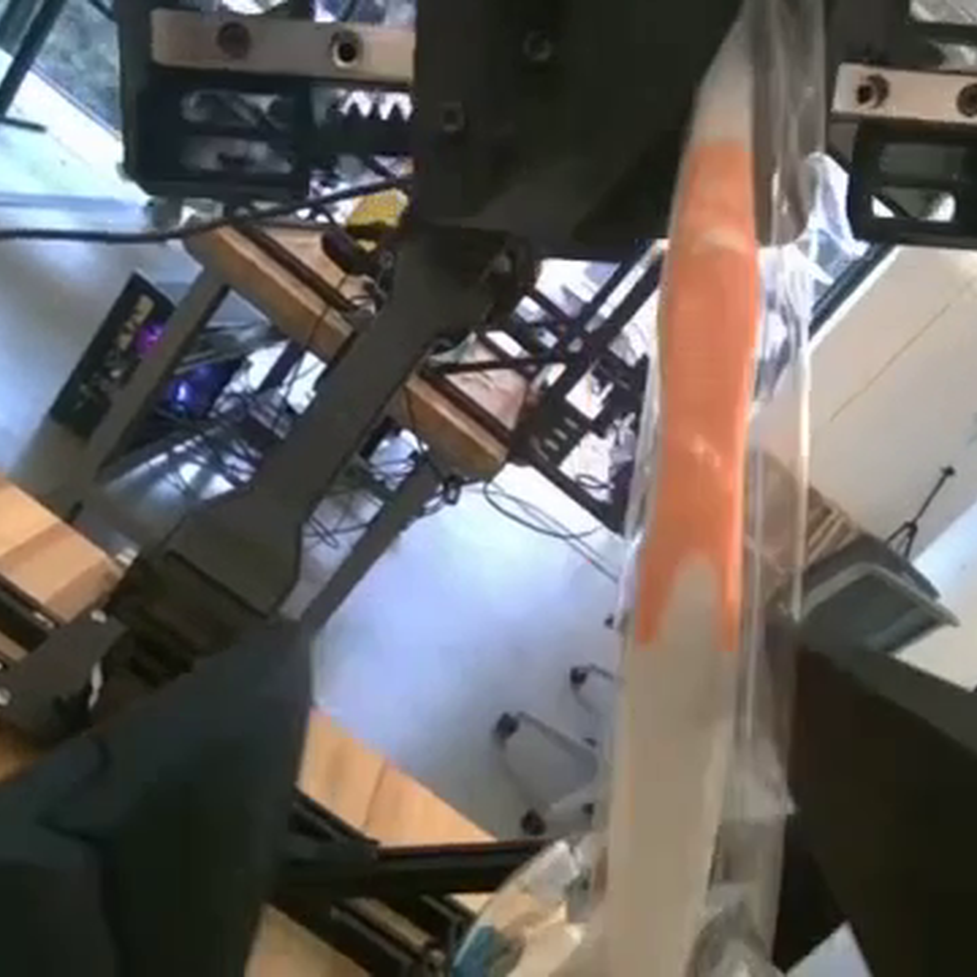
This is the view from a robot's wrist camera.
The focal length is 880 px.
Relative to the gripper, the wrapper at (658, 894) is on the right.
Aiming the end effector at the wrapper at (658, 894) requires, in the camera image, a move down.
